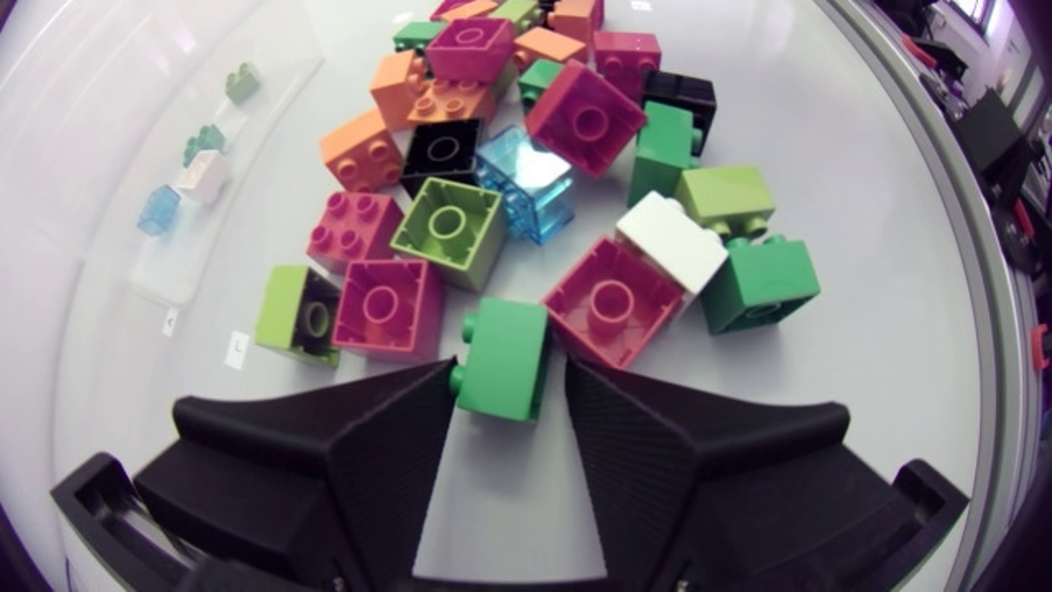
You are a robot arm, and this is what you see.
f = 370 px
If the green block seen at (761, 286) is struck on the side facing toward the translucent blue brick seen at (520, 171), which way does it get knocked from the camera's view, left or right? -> Right.
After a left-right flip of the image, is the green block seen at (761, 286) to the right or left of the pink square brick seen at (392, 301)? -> Left.
